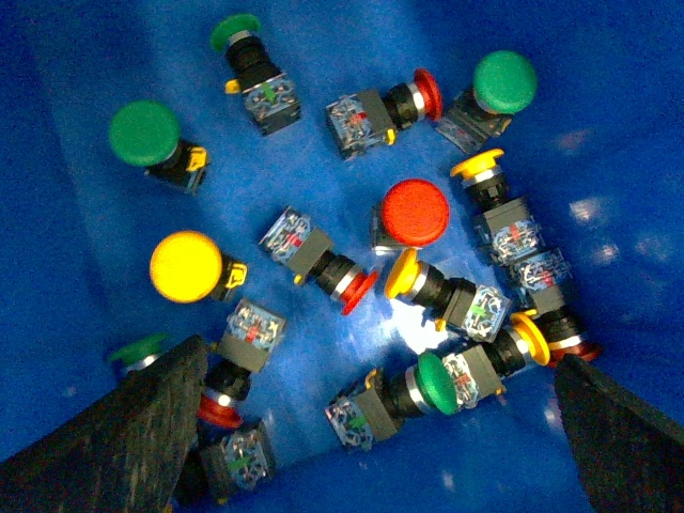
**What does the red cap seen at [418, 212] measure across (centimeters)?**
around 3.9 cm

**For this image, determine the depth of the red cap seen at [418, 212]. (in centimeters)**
around 23.7 cm

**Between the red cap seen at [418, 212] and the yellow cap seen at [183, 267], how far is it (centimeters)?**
around 13.2 cm

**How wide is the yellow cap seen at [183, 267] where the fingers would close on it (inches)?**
around 1.6 in

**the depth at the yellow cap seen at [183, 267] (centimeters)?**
around 23.0 cm

